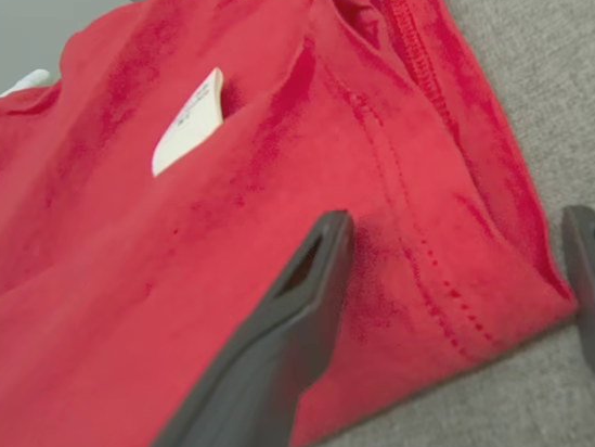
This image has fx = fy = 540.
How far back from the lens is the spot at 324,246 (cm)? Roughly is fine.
10 centimeters
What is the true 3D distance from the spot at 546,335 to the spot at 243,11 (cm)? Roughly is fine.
16 centimeters
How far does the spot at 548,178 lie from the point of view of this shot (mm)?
97 millimeters
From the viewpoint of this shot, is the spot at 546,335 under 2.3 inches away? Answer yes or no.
no
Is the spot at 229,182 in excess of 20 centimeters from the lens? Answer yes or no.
no
